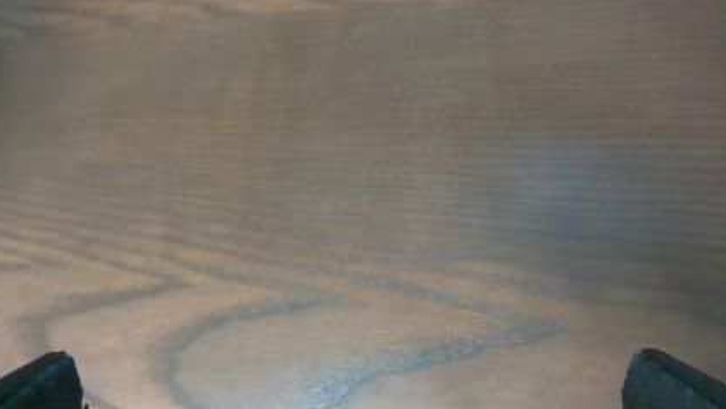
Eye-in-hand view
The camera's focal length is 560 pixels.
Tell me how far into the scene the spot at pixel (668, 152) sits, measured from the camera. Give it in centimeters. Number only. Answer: 26
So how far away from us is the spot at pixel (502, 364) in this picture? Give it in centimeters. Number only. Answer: 25
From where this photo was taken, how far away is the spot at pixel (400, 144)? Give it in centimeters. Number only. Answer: 30
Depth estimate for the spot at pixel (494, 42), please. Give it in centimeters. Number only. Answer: 30
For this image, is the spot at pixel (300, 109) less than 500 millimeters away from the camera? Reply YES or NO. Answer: YES
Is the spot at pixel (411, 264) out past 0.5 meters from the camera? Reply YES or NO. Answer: NO
